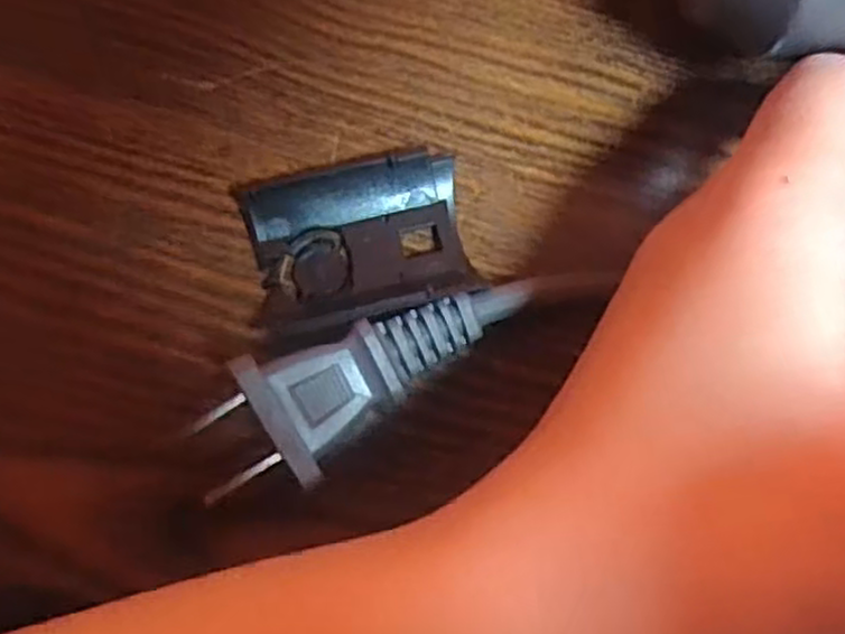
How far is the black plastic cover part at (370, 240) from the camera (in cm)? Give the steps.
Edges: (255, 259), (456, 214)
Real size ≈ 4.1 cm
Size in the image = sqrt((456 - 255)^2 + (259 - 214)^2) = 206 px
Focal length ≈ 850 px
Depth = focal length * real size / size in the image = 850 * 4.1 / 206 = 16.9 cm
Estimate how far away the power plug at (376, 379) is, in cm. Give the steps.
Edges: (205, 503), (527, 282)
Real size ≈ 7.1 cm
Size in the image = sqrt((527 - 205)^2 + (503 - 282)^2) = 391 px
Depth = focal length * real size / size in the image = 850 * 7.1 / 391 = 15.4 cm
